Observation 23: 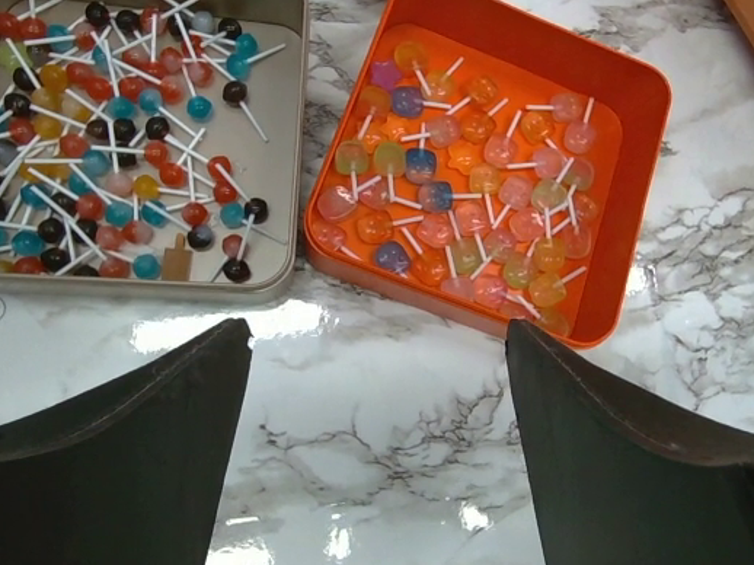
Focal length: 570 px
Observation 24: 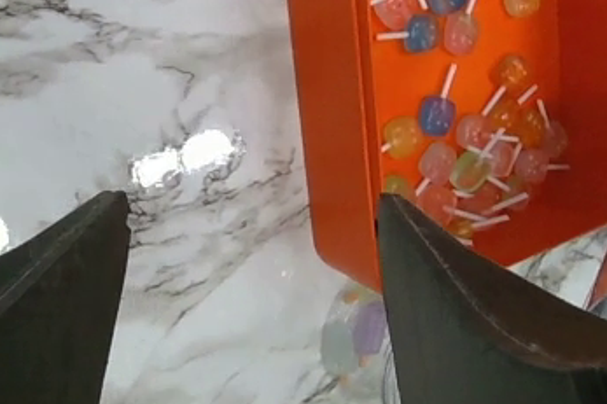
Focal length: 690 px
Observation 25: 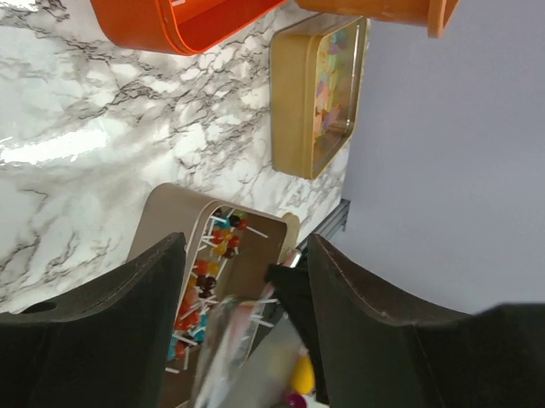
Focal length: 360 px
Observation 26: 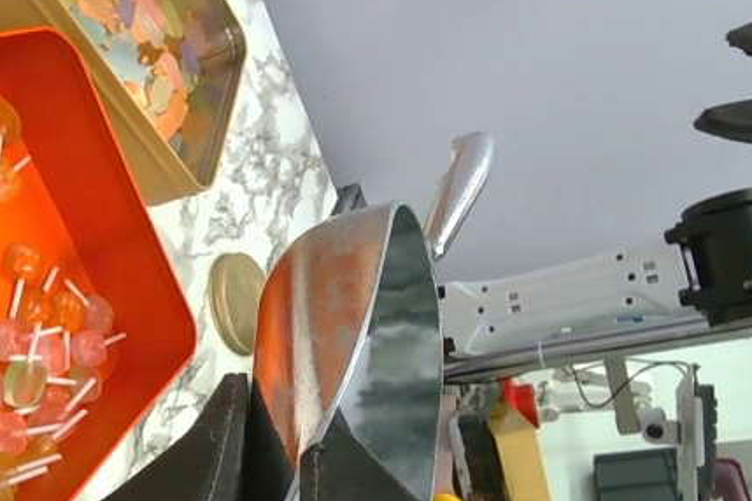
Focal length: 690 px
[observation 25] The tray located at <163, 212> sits 14.7 cm from the gripper's fingertips.
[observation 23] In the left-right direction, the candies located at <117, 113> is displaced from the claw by 15.8 cm to the left.
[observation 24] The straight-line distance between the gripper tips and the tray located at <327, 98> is 16.2 cm.
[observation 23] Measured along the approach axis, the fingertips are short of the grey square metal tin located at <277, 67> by 25.0 cm.
